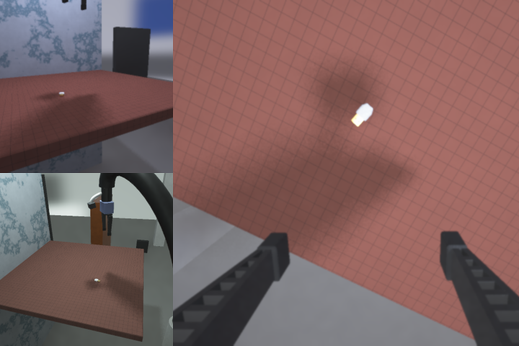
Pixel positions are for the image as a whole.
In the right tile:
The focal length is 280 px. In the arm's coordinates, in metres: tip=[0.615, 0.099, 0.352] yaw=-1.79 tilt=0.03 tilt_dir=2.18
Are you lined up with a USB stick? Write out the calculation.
USB stick: pixel (362, 114)
Going straight down, the gripper lands at: (380, 153)
Offset right in the image ≈ -0.022 m
Offset up in the image ≈ 0.052 m
Image right, in the arm's axes = (cos(yaw), sin(yaw)) = (cos(-1.79), sin(-1.79)) = (-0.217, -0.976)
Image up, in the arm's axes = (-sin(yaw), cos(yaw)) = (0.976, -0.217)
Move = offset right · image right + offset up · image up = -0.022 · (-0.217, -0.976) + 0.052 · (0.976, -0.217) = (0.056, 0.010) m
New position = tip + move = (0.615, 0.099) + (0.056, 0.010) = (0.671, 0.109) m
Length of the move = √(0.056² + 0.010²) = 0.057 m
Lined up (within 0.02 m)? 0.057 ≥ 0.02, so no
